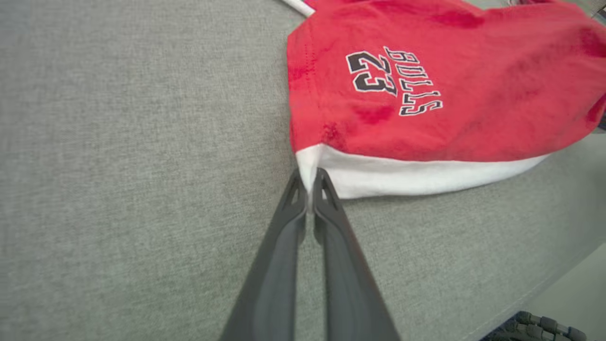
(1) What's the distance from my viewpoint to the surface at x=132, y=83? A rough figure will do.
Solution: 13 cm
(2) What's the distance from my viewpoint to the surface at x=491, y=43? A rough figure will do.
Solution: 18 cm
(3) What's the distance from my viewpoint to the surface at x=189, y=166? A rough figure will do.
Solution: 12 cm
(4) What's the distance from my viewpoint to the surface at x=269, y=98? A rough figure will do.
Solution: 15 cm
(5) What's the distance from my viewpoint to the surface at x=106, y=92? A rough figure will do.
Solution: 12 cm
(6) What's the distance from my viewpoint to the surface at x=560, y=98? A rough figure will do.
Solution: 17 cm
